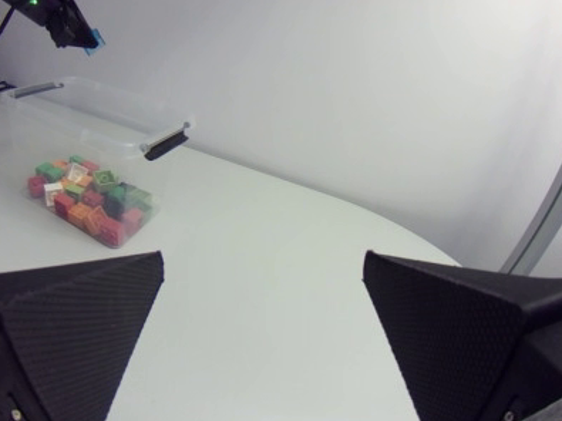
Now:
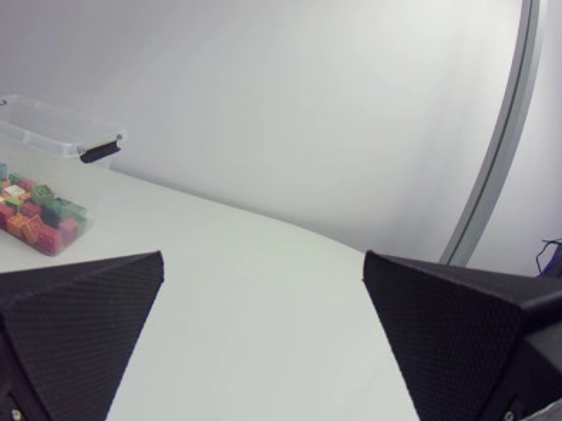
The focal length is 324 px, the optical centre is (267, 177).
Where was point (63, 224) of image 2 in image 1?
[127, 215]
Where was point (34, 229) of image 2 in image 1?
[97, 221]
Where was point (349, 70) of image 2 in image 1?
[431, 57]
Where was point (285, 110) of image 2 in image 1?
[363, 95]
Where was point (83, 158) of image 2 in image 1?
[147, 156]
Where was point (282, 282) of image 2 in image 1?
[347, 281]
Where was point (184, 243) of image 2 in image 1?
[251, 234]
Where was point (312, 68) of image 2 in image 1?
[393, 53]
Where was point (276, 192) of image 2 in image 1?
[348, 179]
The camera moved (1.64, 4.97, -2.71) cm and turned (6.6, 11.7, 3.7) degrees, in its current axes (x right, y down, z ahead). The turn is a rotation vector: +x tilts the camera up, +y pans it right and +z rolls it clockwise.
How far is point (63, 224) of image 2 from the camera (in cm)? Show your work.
Match in image 1: (127, 215)
Lens distortion: too large to triangulate
Depth ≈ 38.6 cm
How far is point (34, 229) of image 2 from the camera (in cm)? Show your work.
Match in image 1: (97, 221)
Lens distortion: too large to triangulate
Depth ≈ 37.0 cm
